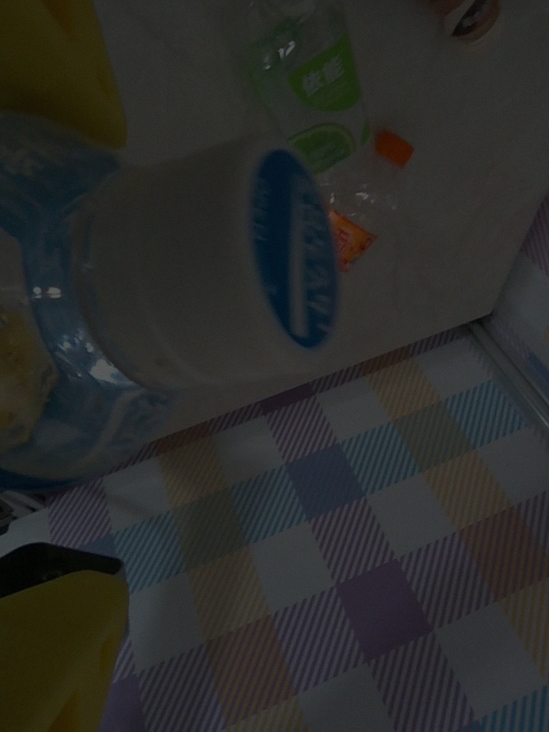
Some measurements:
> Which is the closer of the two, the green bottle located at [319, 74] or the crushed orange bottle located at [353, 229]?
green bottle
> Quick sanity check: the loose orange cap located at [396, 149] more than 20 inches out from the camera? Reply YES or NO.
NO
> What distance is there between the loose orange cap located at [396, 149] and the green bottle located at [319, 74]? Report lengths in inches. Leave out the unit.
4.6
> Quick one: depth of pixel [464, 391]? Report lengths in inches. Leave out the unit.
27.5
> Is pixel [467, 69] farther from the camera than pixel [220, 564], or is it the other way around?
pixel [220, 564]
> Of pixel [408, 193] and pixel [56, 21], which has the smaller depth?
pixel [56, 21]
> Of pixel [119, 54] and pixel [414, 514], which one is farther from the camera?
pixel [414, 514]
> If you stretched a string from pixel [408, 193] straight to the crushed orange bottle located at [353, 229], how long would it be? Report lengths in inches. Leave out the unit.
4.1
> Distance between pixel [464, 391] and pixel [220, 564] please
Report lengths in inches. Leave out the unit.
17.5
